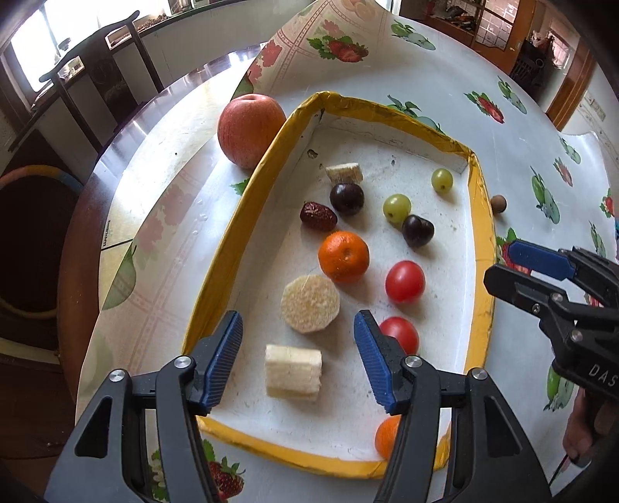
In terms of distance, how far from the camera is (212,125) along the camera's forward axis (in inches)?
12.23

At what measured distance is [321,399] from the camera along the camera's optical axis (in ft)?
0.47

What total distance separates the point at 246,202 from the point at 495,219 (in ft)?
0.86

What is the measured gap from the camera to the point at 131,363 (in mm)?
127

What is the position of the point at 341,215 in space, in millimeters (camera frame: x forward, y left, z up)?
(199, -37, 32)

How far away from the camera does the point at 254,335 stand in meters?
0.16

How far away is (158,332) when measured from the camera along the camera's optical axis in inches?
5.95

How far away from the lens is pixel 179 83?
1.304ft

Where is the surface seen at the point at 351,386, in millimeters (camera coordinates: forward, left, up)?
(145, -37, -93)

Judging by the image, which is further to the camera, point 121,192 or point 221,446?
point 121,192

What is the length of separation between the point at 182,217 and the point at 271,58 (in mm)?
237

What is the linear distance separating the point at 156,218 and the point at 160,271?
0.145 feet

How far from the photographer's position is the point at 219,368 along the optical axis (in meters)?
0.08

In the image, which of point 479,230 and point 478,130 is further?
point 478,130

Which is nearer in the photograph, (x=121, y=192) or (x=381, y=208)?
(x=381, y=208)

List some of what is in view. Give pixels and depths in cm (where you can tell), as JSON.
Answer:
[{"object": "dark wooden chair", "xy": [97, 77]}, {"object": "red date", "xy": [317, 217], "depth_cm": 18.0}, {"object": "red apple", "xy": [250, 130], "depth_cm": 17.8}, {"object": "yellow-rimmed white tray", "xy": [248, 201], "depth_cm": 15.4}, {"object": "mandarin", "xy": [342, 255], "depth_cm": 15.6}, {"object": "brown longan", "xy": [498, 202], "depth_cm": 19.0}]

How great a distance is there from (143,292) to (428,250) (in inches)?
9.23

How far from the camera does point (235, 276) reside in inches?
6.38
